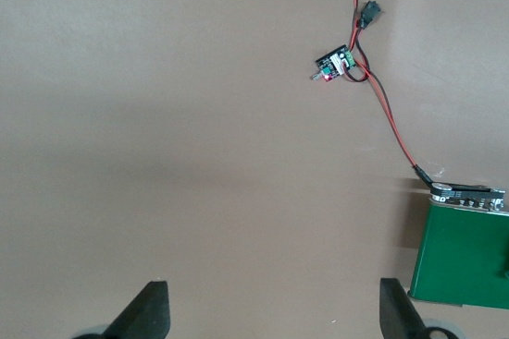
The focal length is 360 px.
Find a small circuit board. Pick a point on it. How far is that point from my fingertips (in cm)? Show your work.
Where the fingertips would meet: pixel (276, 288), depth: about 16.4 cm
Small circuit board: pixel (338, 61), depth: about 51.6 cm
Ahead = object depth - fingertip depth = 51.6 - 16.4 = 35.2 cm
Right of the fingertips: about 6.7 cm
Down from the fingertips: about -19.4 cm
Total distance = sqrt(ahead^2 + right^2 + down^2) = sqrt(35.2^2 + 6.7^2 + (-19.4)^2) = 40.7 cm
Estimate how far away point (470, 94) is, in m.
0.542
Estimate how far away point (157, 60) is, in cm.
52.1
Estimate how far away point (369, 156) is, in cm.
55.8
